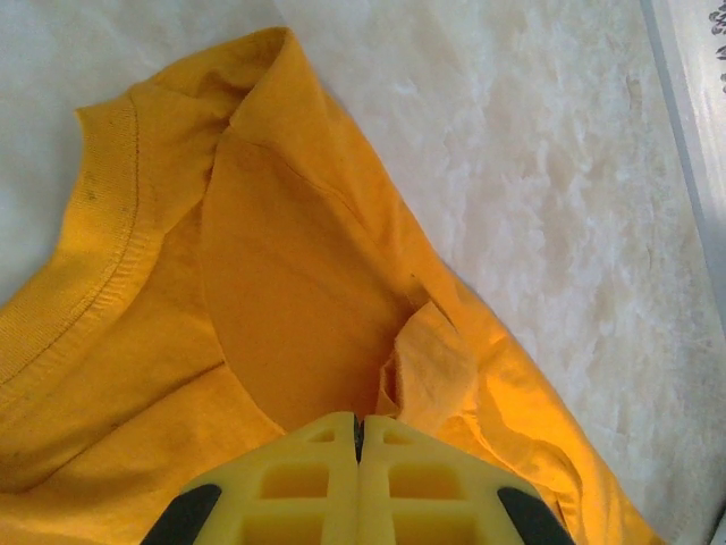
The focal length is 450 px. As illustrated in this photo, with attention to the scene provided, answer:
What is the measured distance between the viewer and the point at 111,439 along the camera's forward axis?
167mm

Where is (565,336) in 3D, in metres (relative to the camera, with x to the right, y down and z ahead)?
(0.169, 0.048, 0.357)

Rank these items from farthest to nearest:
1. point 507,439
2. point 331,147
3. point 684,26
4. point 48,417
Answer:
point 684,26 > point 507,439 > point 331,147 > point 48,417

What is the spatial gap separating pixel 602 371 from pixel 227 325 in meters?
0.35

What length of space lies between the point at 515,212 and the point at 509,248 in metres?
0.03

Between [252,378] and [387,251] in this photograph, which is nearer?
[252,378]

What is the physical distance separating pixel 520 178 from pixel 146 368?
264 mm

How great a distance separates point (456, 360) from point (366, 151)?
0.13m

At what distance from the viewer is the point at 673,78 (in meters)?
0.45

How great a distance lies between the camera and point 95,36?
164 mm

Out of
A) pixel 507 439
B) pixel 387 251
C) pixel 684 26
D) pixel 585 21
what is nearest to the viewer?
pixel 387 251

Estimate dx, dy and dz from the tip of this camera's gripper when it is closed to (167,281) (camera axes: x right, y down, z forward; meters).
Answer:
(-0.077, -0.032, 0.088)

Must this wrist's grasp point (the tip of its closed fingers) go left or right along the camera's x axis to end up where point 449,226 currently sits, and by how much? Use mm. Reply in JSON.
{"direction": "right", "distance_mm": 57}

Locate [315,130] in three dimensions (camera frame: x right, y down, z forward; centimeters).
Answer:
(-1.8, -6.8, 20.8)

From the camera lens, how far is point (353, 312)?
0.770 feet

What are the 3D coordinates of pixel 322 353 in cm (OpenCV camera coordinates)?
(-1.7, 3.9, 22.6)

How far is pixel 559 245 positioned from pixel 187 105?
285 millimetres

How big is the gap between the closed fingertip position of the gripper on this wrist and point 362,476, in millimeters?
27

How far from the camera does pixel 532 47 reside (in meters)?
0.32

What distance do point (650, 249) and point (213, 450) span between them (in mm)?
445

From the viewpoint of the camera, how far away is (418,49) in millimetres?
255

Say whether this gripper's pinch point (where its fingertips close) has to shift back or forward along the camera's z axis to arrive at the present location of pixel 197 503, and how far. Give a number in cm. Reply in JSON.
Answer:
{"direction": "back", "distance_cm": 3.4}

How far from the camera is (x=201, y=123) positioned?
0.613 ft

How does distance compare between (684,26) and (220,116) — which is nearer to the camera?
(220,116)

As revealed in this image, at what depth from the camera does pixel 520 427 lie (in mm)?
324

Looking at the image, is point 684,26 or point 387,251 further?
point 684,26

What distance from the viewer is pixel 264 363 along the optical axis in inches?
8.23
